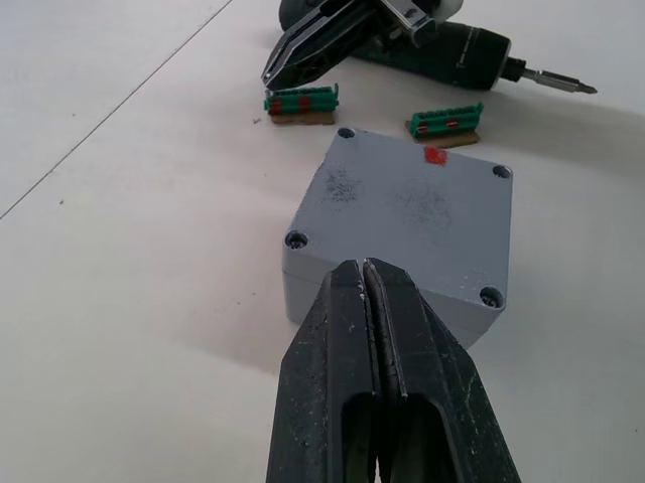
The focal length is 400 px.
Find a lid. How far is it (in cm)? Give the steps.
Position in the image: (412, 212)
Endpoints: (303, 201), (509, 230)
Size in the image = √((509 - 303)² + (230 - 201)²) = 208 px
Real size ≈ 7.1 cm
Distance = focal length × real size / size in the image = 400 × 7.1 / 208 = 13.7 cm
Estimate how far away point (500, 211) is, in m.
0.139
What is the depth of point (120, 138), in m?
0.222
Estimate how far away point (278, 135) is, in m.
0.225
